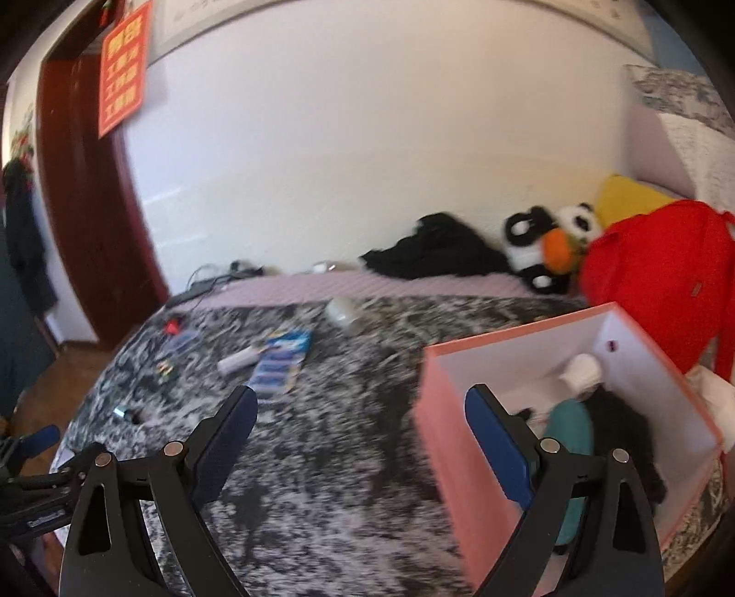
- I want to know how far the surface at x=493, y=186 is from the camera. (in cm)
- 66.6 centimeters
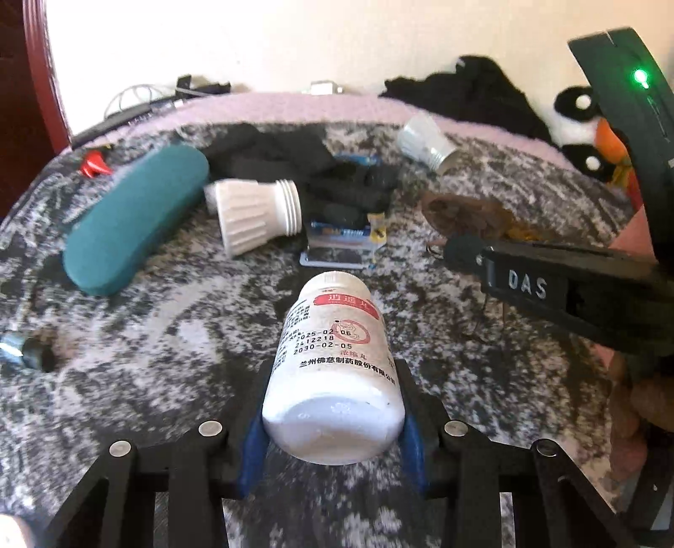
- I want to know how far the surface at x=148, y=333 is from the camera. (in cm)
- 17.2 centimeters
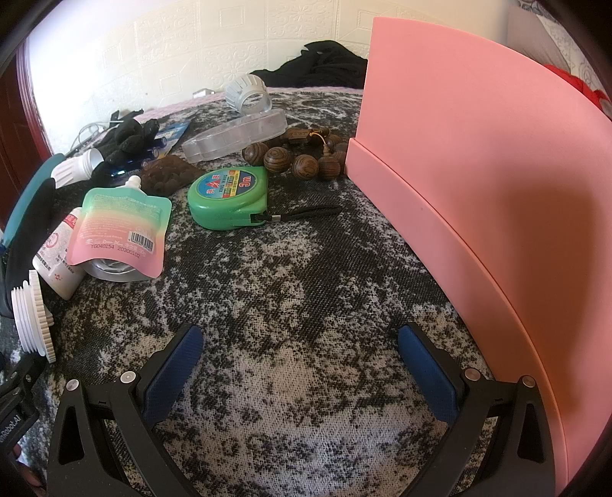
- I want to know how far the surface at x=257, y=67 is from the camera. (in cm)
- 46.8 centimeters
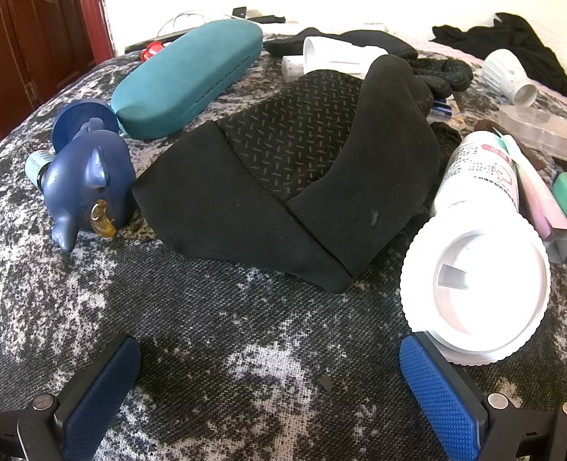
- I want to know how far the surface at x=101, y=309 is from the camera. (in cm)
- 9.3 centimeters
